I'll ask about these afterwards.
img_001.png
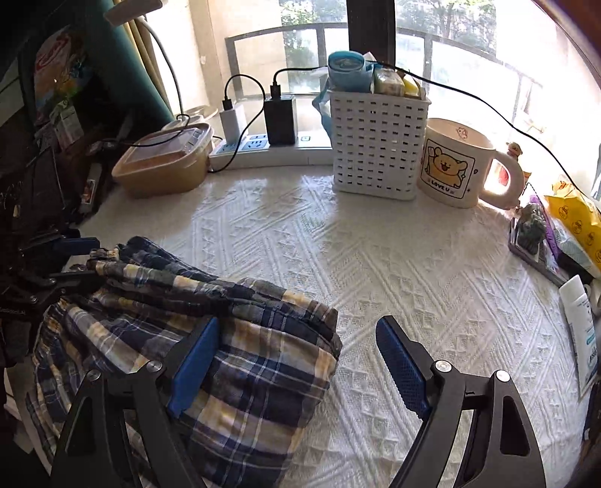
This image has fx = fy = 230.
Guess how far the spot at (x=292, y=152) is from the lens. 0.287 metres from the camera.
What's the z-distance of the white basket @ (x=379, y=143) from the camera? 0.193 metres or so.
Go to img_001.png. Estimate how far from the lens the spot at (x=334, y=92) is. Depth: 0.168 metres.
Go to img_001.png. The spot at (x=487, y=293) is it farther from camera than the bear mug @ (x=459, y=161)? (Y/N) N.
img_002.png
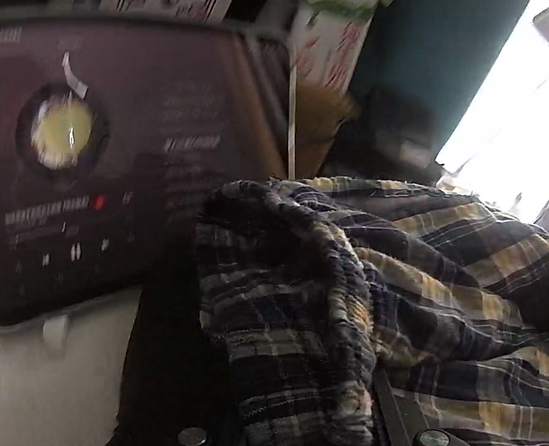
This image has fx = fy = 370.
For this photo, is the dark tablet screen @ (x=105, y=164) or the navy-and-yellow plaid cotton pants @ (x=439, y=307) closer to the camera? Closer: the navy-and-yellow plaid cotton pants
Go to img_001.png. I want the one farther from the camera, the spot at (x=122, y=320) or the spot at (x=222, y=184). It would be the spot at (x=222, y=184).
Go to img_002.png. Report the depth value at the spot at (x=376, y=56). The camera is 0.407 metres from the spot at (x=376, y=56).
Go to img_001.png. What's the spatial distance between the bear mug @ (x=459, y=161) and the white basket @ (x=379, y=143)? approx 0.088 metres
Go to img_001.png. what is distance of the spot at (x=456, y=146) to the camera I'd say 0.172 metres.
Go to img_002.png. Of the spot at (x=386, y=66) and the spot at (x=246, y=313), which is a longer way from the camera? The spot at (x=386, y=66) is further.
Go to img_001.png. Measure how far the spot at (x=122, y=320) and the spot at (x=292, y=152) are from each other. I'd say 0.273 metres.
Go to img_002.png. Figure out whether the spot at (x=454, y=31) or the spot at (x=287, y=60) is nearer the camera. The spot at (x=287, y=60).
